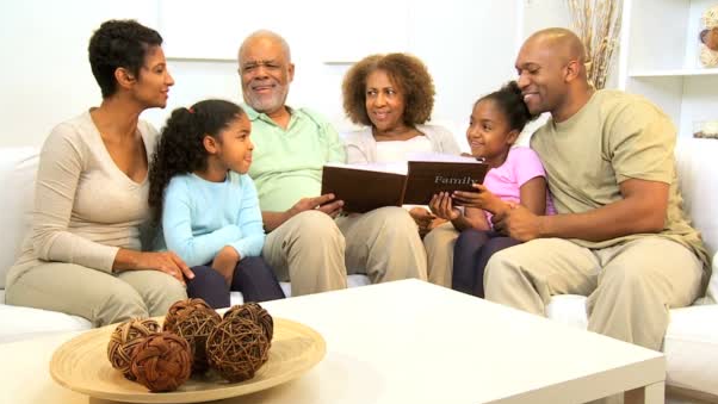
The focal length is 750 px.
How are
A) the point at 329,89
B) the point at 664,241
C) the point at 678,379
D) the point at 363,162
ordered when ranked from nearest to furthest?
the point at 678,379, the point at 664,241, the point at 363,162, the point at 329,89

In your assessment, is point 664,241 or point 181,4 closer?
point 664,241

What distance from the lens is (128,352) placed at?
3.42 feet

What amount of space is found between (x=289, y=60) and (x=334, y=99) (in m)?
0.53

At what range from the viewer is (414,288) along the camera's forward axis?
5.73ft

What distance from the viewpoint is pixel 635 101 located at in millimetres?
2140

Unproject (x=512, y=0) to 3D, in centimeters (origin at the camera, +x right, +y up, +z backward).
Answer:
(75, 98, -367)

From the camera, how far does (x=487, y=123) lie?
238 cm

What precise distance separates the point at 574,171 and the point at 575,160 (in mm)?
31

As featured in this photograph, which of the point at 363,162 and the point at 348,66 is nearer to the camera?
the point at 363,162

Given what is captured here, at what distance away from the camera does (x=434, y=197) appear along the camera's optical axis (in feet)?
7.34

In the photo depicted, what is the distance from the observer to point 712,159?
2097mm

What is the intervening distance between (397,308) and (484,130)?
0.97m

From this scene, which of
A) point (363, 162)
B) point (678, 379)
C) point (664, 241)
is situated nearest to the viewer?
point (678, 379)

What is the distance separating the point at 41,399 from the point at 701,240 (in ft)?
5.78

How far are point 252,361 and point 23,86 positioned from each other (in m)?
2.02

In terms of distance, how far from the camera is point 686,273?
192cm

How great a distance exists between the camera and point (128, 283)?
6.22ft

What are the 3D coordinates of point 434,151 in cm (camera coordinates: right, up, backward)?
(27, 18, -270)

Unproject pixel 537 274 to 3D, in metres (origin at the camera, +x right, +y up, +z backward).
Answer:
(0.47, -0.19, -1.97)

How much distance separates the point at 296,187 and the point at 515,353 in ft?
4.40

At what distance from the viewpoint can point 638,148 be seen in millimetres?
2042

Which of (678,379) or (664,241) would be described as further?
(664,241)
